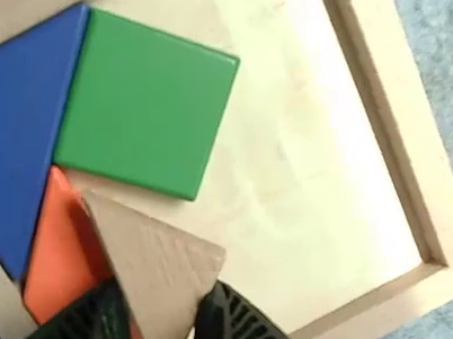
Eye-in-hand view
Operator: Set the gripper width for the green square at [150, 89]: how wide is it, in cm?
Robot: 3 cm
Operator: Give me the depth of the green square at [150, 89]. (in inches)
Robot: Estimated at 5 in.
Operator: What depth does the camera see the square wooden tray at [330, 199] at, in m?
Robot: Looks like 0.14 m.
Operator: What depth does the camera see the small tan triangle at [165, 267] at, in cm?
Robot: About 11 cm.
